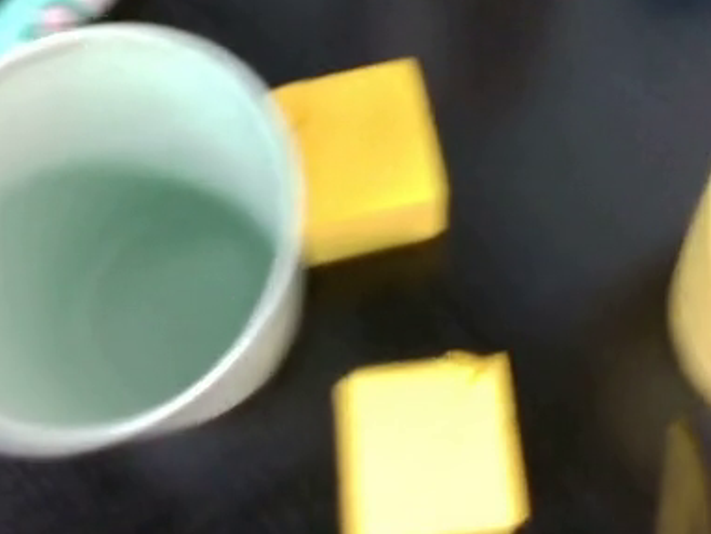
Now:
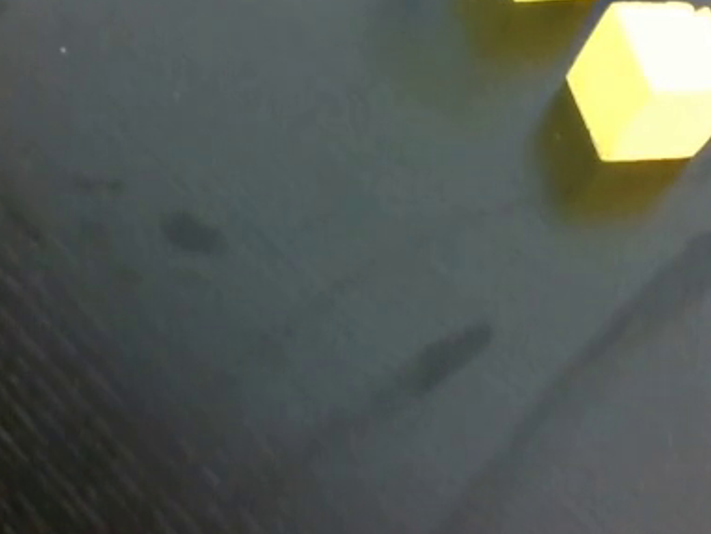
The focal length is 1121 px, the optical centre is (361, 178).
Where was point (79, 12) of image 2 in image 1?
out of view
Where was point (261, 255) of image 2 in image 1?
out of view
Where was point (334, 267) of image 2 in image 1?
out of view
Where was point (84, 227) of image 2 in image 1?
out of view
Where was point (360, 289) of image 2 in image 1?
out of view
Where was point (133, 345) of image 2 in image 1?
out of view
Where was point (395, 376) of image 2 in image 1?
out of view
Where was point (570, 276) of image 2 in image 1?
out of view
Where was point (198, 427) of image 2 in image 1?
out of view
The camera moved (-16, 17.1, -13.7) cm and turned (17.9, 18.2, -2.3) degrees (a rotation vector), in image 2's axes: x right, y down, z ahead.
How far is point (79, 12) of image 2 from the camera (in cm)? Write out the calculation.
Match in image 1: out of view, so can't triangulate
Depth by eye ≈ 32.9 cm
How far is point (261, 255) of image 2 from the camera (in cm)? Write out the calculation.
Match in image 1: out of view, so can't triangulate
Depth by eye ≈ 29.5 cm
